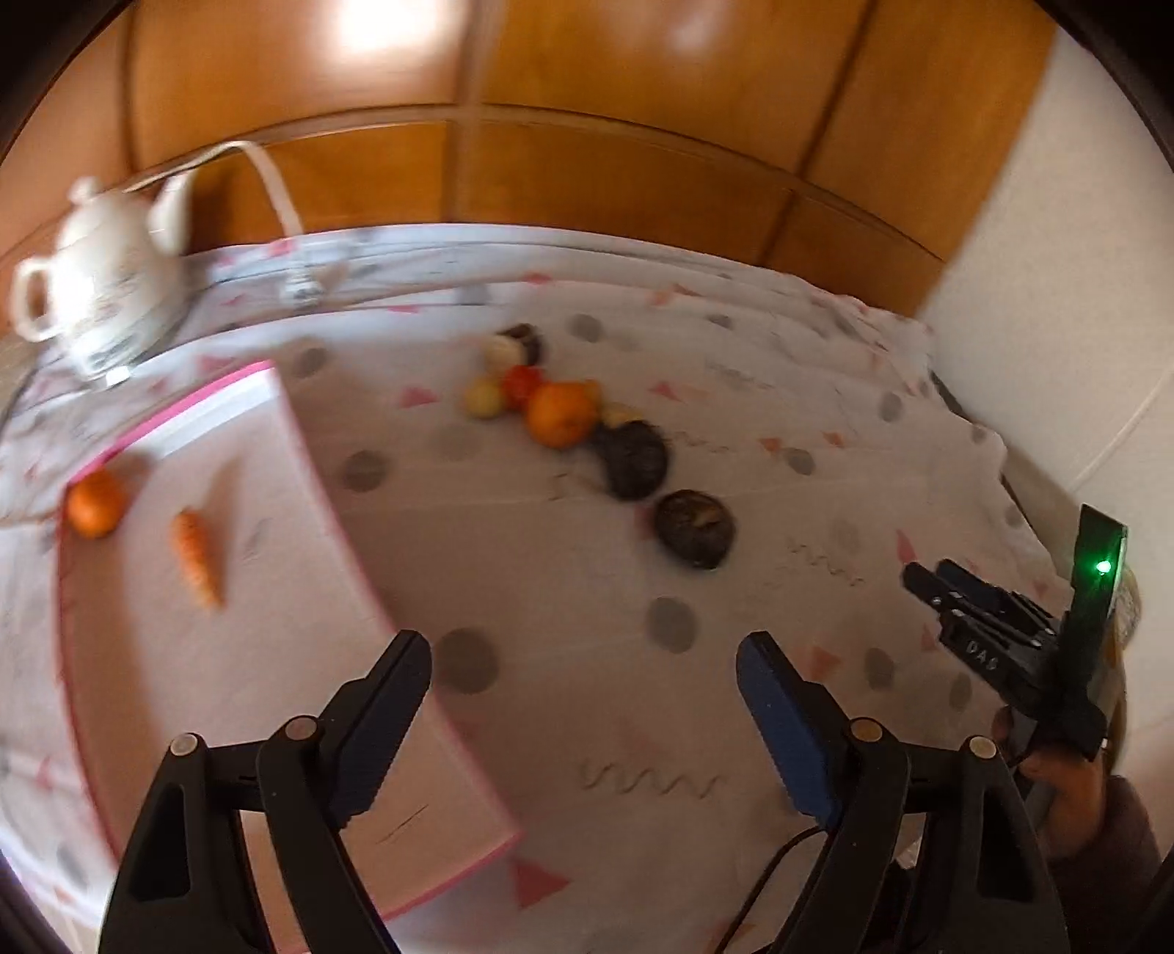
Query: How wide is the orange at (x=560, y=412) from the gripper's point of view (cm)?
Result: A gripper closing on the orange at (x=560, y=412) needs an opening of about 4.2 cm.
Query: How far apart are the orange at (x=560, y=412) and the pink-rimmed tray at (x=230, y=680) in real space, point to point (cm)?
Result: As the crow flies, the orange at (x=560, y=412) to the pink-rimmed tray at (x=230, y=680) is 22.6 cm.
Query: Which is more close to camera, the pink-rimmed tray or the orange at (x=560, y=412)?
Result: In this photo, of the pink-rimmed tray and the orange at (x=560, y=412), the one closer to the camera is the pink-rimmed tray.
